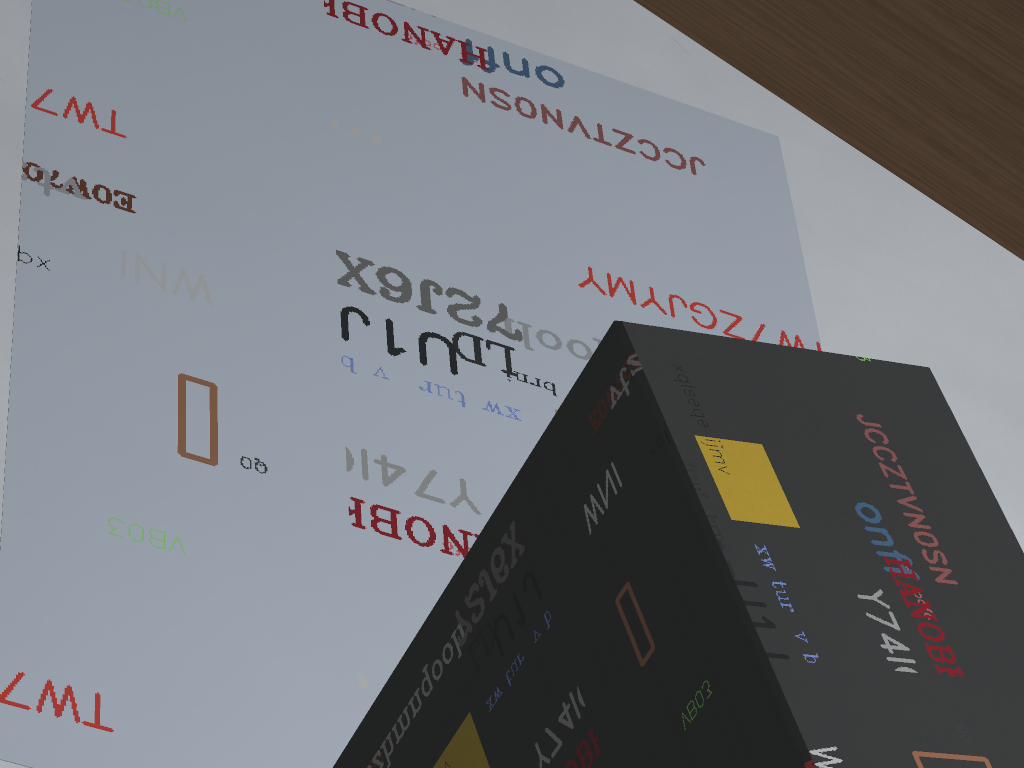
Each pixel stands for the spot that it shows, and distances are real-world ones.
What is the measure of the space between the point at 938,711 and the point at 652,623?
0.05 meters

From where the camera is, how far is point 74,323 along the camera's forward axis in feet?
2.52

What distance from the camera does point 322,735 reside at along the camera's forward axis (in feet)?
2.32

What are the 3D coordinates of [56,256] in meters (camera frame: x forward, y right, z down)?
(0.780, -0.100, -0.028)

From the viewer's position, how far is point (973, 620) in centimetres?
54.7

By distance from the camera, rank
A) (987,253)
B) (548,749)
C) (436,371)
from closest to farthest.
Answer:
(548,749) → (436,371) → (987,253)

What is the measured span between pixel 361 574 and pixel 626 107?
8.80 inches

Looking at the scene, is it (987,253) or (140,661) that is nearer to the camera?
(140,661)

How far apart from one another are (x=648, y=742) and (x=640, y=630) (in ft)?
0.06

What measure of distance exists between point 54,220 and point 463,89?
14.9cm

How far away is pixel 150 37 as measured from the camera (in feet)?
2.81

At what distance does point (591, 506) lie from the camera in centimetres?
56.4

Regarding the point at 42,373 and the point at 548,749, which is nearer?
the point at 548,749

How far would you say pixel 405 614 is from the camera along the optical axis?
746 mm

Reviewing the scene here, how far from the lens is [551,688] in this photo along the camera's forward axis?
0.57 meters

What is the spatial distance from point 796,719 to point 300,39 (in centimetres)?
41.0

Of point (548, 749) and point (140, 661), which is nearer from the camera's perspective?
point (548, 749)

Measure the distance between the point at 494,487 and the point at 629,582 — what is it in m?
0.24

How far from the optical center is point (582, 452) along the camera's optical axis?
56.8 cm

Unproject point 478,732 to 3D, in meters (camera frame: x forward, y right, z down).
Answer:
(0.586, -0.005, 0.057)

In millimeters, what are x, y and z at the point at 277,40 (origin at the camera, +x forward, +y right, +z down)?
(881, -58, -85)

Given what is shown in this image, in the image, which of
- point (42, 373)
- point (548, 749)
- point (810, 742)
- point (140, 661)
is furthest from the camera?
point (42, 373)

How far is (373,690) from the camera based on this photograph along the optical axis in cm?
72.4
